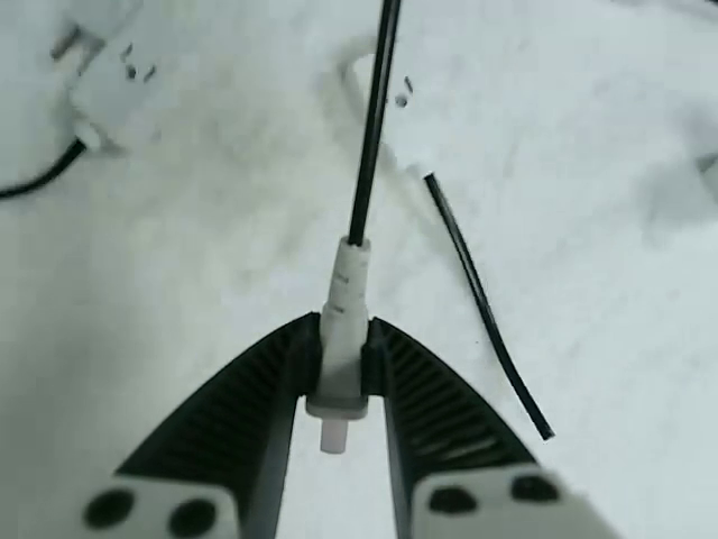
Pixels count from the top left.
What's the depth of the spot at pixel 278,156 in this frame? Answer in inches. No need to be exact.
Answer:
9 inches
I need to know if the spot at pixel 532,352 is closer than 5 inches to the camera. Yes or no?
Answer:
no
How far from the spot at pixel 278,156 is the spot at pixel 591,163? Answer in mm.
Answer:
146 millimetres
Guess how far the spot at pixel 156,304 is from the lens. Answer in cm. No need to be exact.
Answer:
22 centimetres
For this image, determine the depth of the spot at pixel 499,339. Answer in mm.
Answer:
231 millimetres
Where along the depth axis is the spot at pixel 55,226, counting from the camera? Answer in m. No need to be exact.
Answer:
0.21 metres
